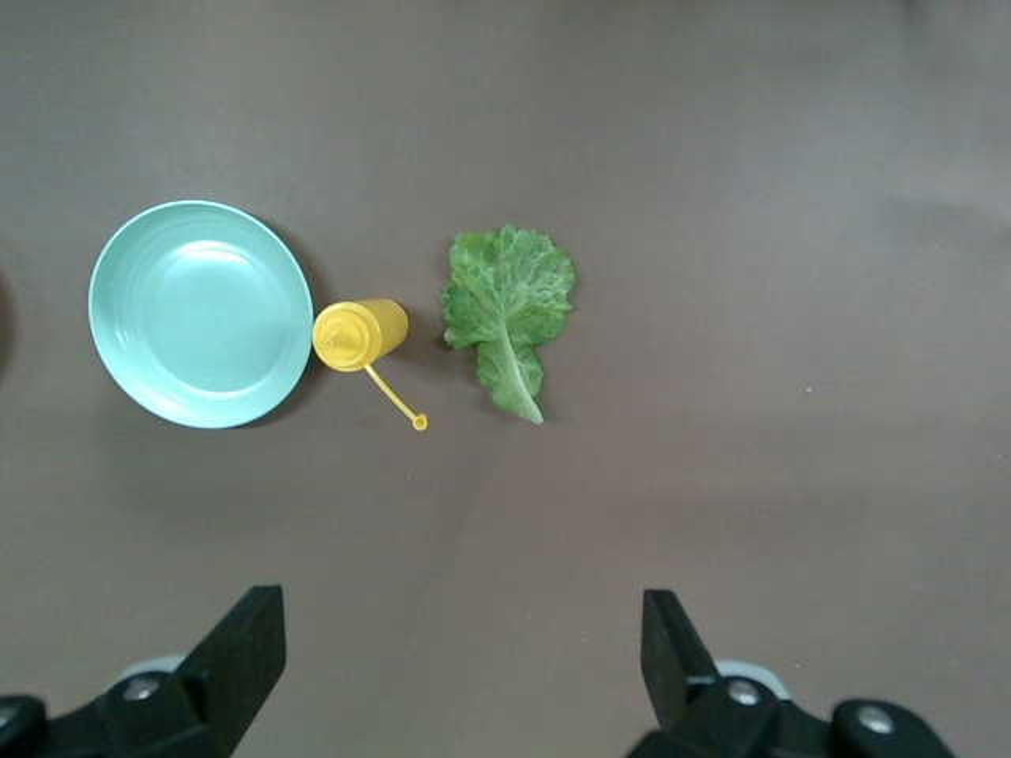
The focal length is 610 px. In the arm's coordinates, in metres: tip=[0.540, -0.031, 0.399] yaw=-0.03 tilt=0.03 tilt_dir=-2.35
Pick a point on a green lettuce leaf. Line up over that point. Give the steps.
Green lettuce leaf: at (509, 307)
Spot straight below the gripper: (502, 390)
Gap right in the picture ~ 0.007 m
Gap up in the picture ~ 0.072 m
Picture right, in the arm's axes = (cos(yaw), sin(yaw)) = (cos(-0.03), sin(-0.03)) = (1.000, -0.030)
Picture up, in the arm's axes = (-sin(yaw), cos(yaw)) = (0.030, 1.000)
Move = gap right * picture right + gap up * picture up = 0.007 * (1.000, -0.030) + 0.072 * (0.030, 1.000) = (0.009, 0.072) m
Target = tip + move = (0.540, -0.031) + (0.009, 0.072) = (0.549, 0.041) m
Distance to move = sqrt(0.009**2 + 0.072**2) = 0.073 m
Lined up to begin with (within 0.02 m)? 0.073 >= 0.02, so no
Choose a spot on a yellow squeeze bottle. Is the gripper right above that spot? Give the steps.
Yellow squeeze bottle: at (362, 335)
Spot straight below the gripper: (502, 390)
Gap right in the picture ~ -0.089 m
Gap up in the picture ~ 0.057 m
Picture right, in the arm's axes = (cos(yaw), sin(yaw)) = (cos(-0.03), sin(-0.03)) = (1.000, -0.030)
Picture up, in the arm's axes = (-sin(yaw), cos(yaw)) = (0.030, 1.000)
Move = gap right * picture right + gap up * picture up = -0.089 * (1.000, -0.030) + 0.057 * (0.030, 1.000) = (-0.087, 0.060) m
Target = tip + move = (0.540, -0.031) + (-0.087, 0.060) = (0.453, 0.029) m
Distance to move = sqrt((-0.087)**2 + 0.060**2) = 0.106 m
Lined up (within 0.02 m)? 0.106 >= 0.02, so no
